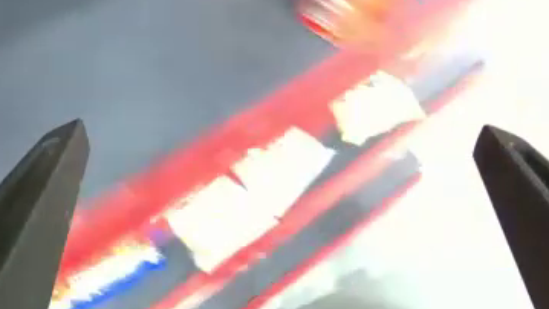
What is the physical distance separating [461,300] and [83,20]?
111.1 centimetres

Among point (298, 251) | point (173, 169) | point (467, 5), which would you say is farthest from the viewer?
point (298, 251)

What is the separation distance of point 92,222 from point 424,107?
695mm

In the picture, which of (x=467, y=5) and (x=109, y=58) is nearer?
(x=109, y=58)

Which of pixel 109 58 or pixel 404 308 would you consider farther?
pixel 404 308

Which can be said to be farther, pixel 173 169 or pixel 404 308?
pixel 404 308

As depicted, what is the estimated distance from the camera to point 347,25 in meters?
0.378

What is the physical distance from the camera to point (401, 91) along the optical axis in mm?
871

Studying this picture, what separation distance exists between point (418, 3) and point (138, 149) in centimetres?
24.7

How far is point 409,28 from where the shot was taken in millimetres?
416

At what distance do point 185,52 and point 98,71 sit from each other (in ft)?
0.214

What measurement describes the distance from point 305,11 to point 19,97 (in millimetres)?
220

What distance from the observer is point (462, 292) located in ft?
3.989

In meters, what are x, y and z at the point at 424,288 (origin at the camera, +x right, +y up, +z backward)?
(0.357, -0.320, -1.217)

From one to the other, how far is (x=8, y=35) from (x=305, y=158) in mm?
504

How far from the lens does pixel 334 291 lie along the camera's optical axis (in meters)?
1.191

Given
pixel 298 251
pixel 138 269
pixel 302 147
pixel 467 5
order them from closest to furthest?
pixel 467 5 < pixel 138 269 < pixel 302 147 < pixel 298 251

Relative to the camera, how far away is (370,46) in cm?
40.9

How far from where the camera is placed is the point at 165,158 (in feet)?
1.116

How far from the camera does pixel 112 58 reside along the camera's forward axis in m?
0.368

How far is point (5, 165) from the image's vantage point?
32.3cm

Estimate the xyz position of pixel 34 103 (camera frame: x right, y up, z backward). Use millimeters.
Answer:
(-168, 36, -346)

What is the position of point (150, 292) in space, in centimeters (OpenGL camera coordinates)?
(-17.4, -19.5, -69.8)
